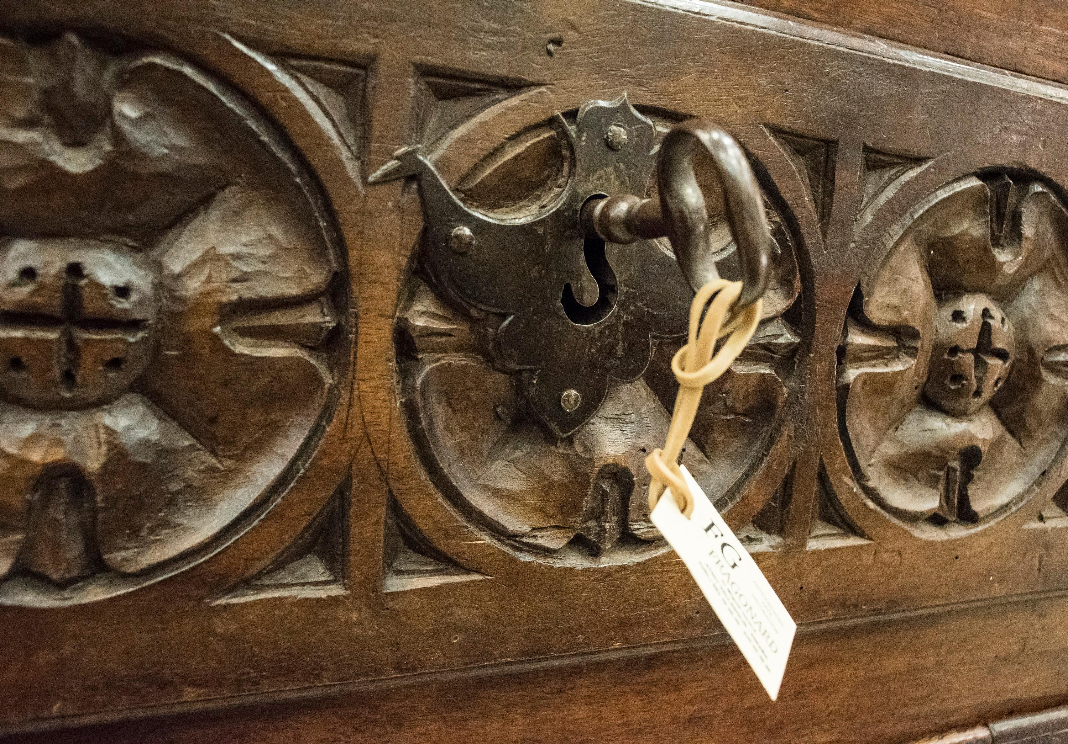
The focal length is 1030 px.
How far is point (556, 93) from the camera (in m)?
0.313
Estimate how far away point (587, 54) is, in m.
0.314
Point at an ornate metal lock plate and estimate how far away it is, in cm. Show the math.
Location: (558, 269)
Edge pixels: (558, 115), (586, 420)
Apparent size = √((586 − 558)² + (420 − 115)²) = 306 px
Actual size ≈ 9.5 cm
Distance = focal length × actual size / apparent size = 1030 × 9.5 / 306 = 32.0 cm
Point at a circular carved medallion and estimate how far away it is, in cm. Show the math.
Location: (563, 337)
Edge pixels: (556, 562), (608, 104)
Apparent size = √((608 − 556)² + (562 − 104)²) = 461 px
Actual size ≈ 14.7 cm
Distance = focal length × actual size / apparent size = 1030 × 14.7 / 461 = 32.8 cm
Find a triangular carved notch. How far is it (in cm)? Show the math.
Location: (307, 559)
Edge pixels: (216, 603), (350, 493)
Apparent size = √((350 − 216)² + (603 − 493)²) = 173 px
Actual size ≈ 5.2 cm
Distance = focal length × actual size / apparent size = 1030 × 5.2 / 173 = 31.0 cm
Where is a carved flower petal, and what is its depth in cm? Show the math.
Location: (888, 349)
Edge pixels: (862, 460), (911, 242)
Apparent size = √((911 − 862)² + (460 − 242)²) = 223 px
Actual size ≈ 8.2 cm
Distance = focal length × actual size / apparent size = 1030 × 8.2 / 223 = 37.9 cm
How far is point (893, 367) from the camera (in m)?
0.377
